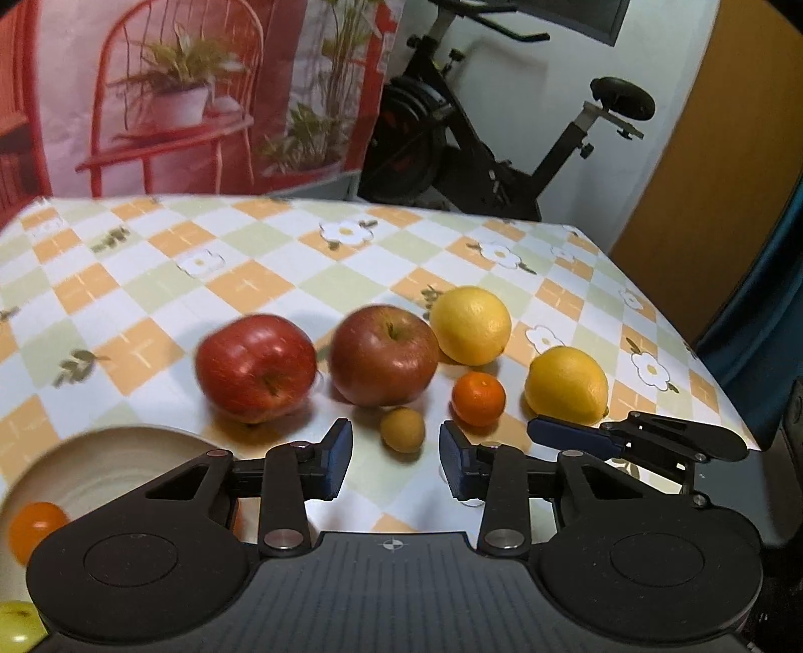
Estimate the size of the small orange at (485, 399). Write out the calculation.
True size ≈ 3.6 cm
Edges: (451, 394), (505, 403)
Apparent size = √((505 − 451)² + (403 − 394)²) = 55 px
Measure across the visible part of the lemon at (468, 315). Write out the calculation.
True size ≈ 5.8 cm
Edges: (456, 288), (488, 362)
Apparent size = √((488 − 456)² + (362 − 288)²) = 81 px
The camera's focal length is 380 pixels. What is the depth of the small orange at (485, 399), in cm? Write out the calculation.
Depth = focal length × true size / apparent size = 380 × 3.6 / 55 = 24.9 cm
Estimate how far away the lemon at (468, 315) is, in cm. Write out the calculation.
Depth = focal length × true size / apparent size = 380 × 5.8 / 81 = 27.2 cm
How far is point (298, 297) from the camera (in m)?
0.298
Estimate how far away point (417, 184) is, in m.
1.294
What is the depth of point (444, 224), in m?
0.455
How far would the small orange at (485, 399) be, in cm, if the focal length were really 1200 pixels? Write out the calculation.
Depth = focal length × true size / apparent size = 1200 × 3.6 / 55 = 78.5 cm
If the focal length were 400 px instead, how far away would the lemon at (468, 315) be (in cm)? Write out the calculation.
Depth = focal length × true size / apparent size = 400 × 5.8 / 81 = 28.6 cm
